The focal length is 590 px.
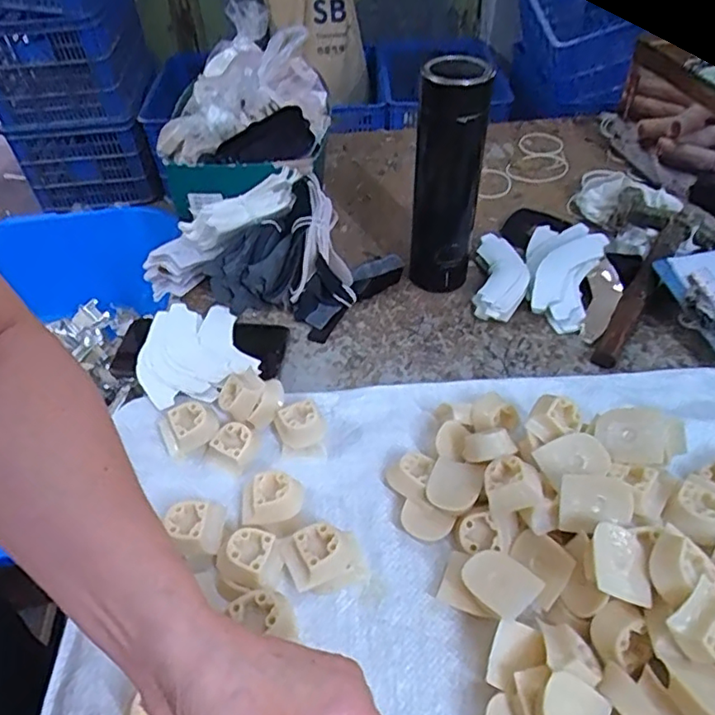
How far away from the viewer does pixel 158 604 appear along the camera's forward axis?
0.246 metres

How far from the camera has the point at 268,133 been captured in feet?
2.176

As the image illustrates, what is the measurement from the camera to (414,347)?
58.9cm

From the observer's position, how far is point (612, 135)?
0.916 meters

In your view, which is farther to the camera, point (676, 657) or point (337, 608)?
point (337, 608)

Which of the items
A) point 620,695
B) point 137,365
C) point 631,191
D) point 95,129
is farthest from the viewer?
point 95,129

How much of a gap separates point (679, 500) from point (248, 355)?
0.373m

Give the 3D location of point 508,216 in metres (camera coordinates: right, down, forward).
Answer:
(0.191, -0.179, 0.746)

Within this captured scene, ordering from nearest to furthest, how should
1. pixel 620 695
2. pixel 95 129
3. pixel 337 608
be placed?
pixel 620 695, pixel 337 608, pixel 95 129

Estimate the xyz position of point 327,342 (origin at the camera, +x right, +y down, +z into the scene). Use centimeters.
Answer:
(-3.0, -1.5, 59.5)

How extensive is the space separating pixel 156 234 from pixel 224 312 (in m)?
0.382

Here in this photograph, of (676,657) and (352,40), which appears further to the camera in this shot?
(352,40)

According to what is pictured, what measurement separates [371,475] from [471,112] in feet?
1.047

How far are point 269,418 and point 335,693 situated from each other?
0.284 meters

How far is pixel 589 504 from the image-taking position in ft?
1.290

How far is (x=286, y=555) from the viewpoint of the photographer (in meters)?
0.416

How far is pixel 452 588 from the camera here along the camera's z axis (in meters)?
0.407

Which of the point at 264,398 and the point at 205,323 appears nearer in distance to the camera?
the point at 264,398

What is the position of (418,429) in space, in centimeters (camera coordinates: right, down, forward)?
(5.3, 6.3, 51.1)

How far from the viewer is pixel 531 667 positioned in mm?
349

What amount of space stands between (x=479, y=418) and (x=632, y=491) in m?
0.129

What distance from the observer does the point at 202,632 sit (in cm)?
24.2

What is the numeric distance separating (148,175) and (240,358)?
1.782 metres
